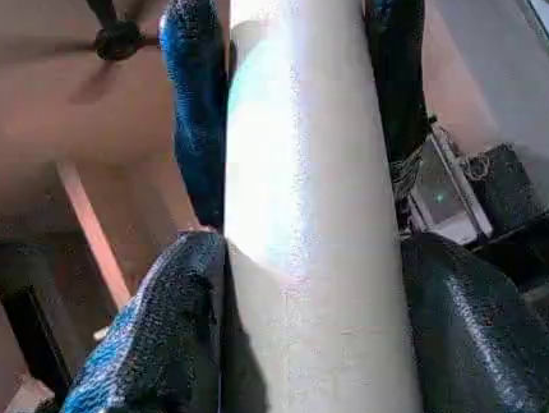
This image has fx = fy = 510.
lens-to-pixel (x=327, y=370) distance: 8.1 centimetres.
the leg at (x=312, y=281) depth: 8.8 centimetres.
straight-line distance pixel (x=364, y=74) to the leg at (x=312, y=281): 5.3 centimetres.
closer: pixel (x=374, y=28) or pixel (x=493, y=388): Pixel (x=493, y=388).
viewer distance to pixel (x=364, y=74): 11.5 centimetres.
